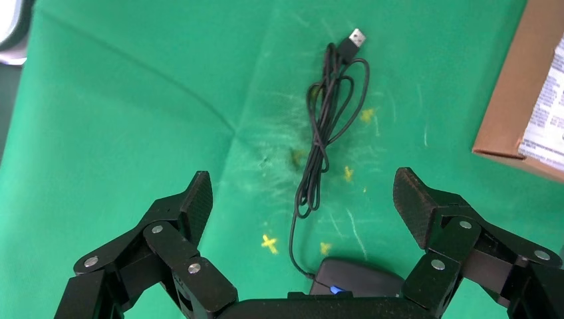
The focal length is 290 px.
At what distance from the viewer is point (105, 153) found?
24.2 cm

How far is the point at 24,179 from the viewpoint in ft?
0.760

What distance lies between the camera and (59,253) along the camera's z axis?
248mm

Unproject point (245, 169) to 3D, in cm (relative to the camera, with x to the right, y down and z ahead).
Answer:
(-3.6, 0.6, 27.0)

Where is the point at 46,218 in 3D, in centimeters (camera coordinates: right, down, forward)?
(-19.9, 4.7, 24.1)

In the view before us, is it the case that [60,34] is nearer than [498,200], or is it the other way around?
[60,34]

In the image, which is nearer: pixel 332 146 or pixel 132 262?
pixel 132 262

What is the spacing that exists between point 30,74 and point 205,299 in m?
0.252

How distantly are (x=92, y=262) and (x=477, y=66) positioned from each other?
0.356 meters

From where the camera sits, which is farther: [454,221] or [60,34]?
[60,34]

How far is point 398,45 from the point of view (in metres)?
0.276

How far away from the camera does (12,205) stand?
0.234 metres

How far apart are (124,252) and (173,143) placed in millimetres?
172

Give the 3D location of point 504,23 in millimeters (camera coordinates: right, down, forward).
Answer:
(226, -142, 294)

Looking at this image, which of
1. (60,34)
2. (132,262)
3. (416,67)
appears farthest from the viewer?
(416,67)

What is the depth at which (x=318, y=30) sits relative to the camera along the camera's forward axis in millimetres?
259

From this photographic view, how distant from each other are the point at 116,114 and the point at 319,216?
0.679 ft

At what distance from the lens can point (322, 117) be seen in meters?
0.260

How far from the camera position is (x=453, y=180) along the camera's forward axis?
316 mm

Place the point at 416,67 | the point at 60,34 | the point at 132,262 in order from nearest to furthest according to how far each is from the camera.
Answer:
the point at 132,262
the point at 60,34
the point at 416,67

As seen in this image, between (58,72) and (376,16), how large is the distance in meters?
0.272

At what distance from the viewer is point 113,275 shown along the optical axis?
8.7cm

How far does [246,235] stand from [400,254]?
0.572 feet
